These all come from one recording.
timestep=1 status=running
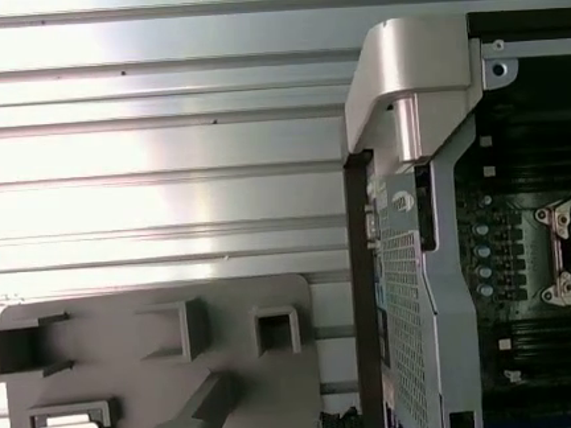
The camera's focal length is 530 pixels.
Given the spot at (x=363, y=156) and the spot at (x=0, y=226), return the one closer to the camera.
the spot at (x=363, y=156)
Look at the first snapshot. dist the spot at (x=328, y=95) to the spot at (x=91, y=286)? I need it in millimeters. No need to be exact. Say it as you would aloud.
two hundred seventeen millimetres
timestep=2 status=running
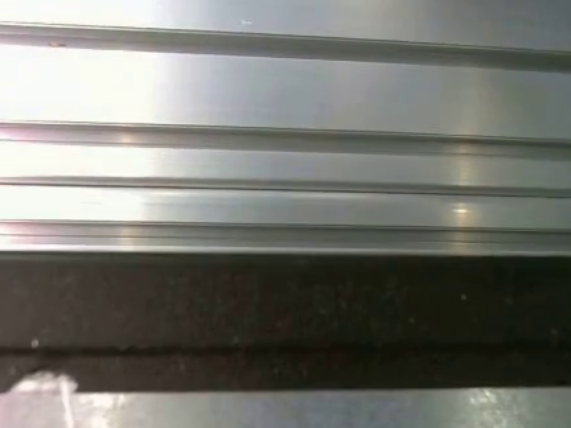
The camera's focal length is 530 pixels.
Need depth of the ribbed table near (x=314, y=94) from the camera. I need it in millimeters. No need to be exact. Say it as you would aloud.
two hundred thirty-seven millimetres
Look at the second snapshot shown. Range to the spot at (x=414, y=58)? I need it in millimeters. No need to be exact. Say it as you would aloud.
two hundred forty-one millimetres
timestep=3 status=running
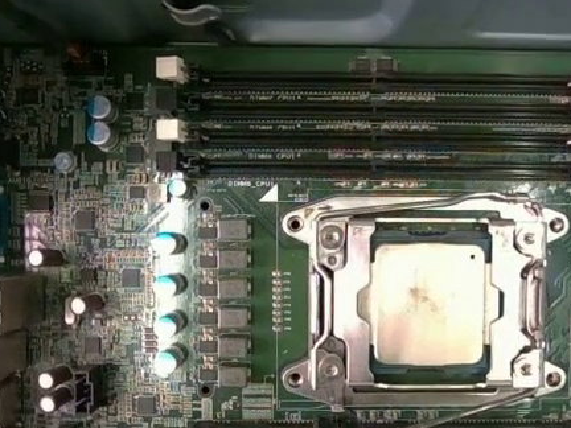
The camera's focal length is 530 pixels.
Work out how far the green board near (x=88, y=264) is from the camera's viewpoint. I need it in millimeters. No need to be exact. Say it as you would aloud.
one hundred ninety-two millimetres
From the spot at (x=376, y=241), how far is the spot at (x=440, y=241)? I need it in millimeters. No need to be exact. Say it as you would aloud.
twenty-two millimetres
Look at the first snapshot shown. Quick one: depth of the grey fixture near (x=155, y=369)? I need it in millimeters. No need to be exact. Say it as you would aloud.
three hundred sixty-two millimetres
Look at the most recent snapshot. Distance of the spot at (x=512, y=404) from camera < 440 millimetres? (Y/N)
Y
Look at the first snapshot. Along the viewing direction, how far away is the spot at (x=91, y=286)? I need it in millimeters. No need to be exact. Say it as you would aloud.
three hundred seventy-six millimetres
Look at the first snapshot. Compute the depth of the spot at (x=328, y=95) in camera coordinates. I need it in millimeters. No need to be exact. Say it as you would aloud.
three hundred eighty-four millimetres
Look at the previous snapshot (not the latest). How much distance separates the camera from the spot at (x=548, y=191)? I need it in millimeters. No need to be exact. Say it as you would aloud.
two hundred forty-one millimetres
